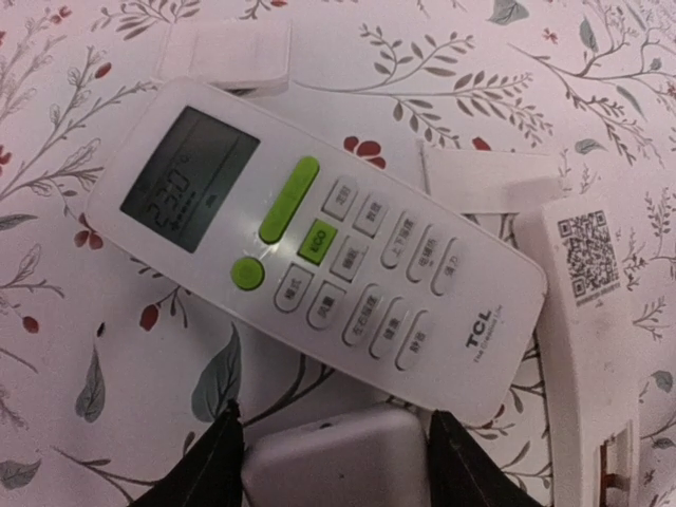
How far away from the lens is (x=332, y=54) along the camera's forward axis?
0.12 metres

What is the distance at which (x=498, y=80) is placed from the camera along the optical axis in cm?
13.0

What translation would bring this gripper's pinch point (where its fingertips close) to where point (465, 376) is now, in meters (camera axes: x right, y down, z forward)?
(0.037, -0.015, 0.000)

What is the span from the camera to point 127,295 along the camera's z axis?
0.10 metres

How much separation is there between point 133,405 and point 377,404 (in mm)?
77

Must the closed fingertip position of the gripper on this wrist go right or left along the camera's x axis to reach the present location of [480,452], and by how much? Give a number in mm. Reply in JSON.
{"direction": "right", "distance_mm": 33}

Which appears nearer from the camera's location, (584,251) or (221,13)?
(584,251)

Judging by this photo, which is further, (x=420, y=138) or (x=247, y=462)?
(x=420, y=138)

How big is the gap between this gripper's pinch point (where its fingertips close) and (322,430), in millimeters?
7

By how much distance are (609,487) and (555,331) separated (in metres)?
0.09

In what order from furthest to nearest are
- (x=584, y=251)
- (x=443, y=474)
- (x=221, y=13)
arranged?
(x=221, y=13)
(x=584, y=251)
(x=443, y=474)

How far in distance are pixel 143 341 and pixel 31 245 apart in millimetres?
57

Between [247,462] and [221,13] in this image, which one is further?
[221,13]

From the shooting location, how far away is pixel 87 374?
0.309 ft

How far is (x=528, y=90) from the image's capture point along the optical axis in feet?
0.43

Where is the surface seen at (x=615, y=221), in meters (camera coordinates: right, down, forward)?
(0.126, -0.012, 0.128)

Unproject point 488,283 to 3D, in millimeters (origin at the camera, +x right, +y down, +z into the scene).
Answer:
(45, 10, 98)

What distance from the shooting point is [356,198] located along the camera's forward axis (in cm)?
9.8

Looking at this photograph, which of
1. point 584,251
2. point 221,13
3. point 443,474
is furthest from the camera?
point 221,13

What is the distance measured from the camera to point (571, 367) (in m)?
0.10

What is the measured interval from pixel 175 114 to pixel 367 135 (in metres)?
0.06

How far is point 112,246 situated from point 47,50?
0.342 ft

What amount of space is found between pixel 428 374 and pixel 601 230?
0.08 m

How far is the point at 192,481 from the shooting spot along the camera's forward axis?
5.9cm

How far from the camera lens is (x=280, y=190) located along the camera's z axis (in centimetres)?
9.5

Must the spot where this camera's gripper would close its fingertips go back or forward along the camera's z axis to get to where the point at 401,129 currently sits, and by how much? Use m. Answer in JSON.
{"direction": "forward", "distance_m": 0.026}

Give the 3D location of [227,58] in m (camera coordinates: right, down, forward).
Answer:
(-0.038, -0.068, 0.113)
